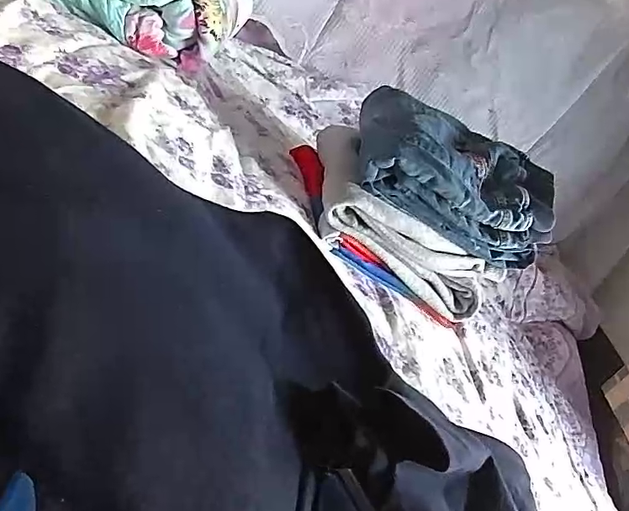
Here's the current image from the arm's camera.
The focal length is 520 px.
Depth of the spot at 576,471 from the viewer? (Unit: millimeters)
Somewhere near 702 millimeters.

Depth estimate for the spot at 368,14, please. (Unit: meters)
Depth: 0.897 meters.

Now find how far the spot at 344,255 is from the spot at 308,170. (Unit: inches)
They're about 5.2 inches apart.

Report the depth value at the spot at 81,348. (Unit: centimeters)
Somewhere near 14.2 centimeters.

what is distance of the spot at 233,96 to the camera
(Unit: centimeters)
64.7 centimeters, roughly.

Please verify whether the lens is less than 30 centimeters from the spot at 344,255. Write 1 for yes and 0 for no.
0

